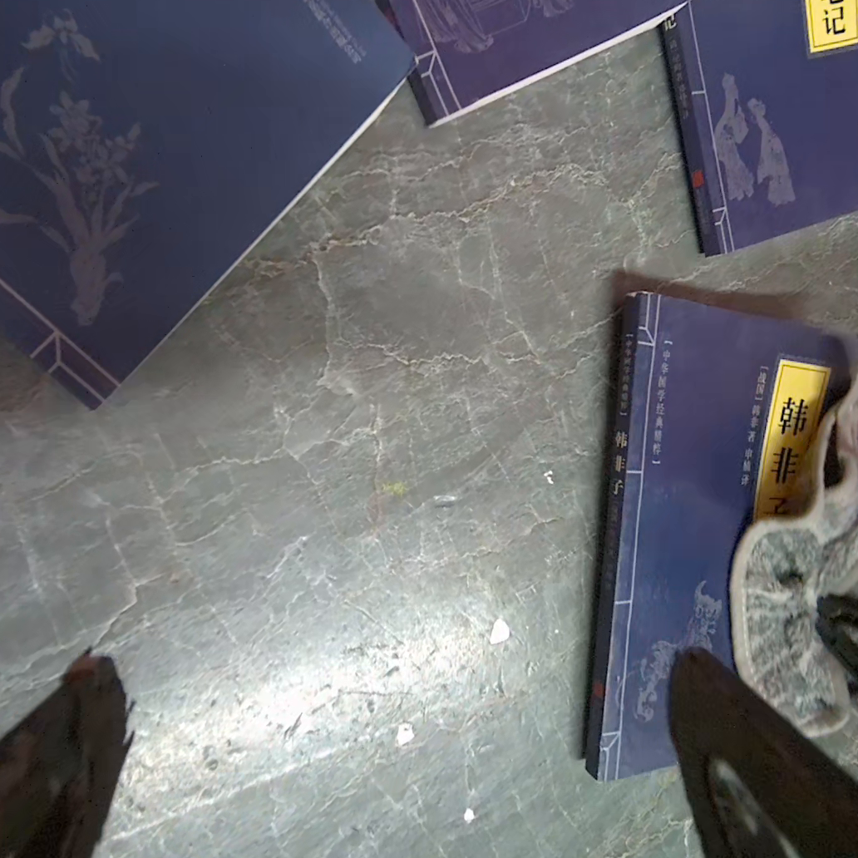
If this photo were flipped vertically, would the book @ (687,523) appear on the left or right side of the gripper?
right
Judged from the camera's view, is the sentence 'the book @ (687,523) is not on the gripper's right' true or false?
false
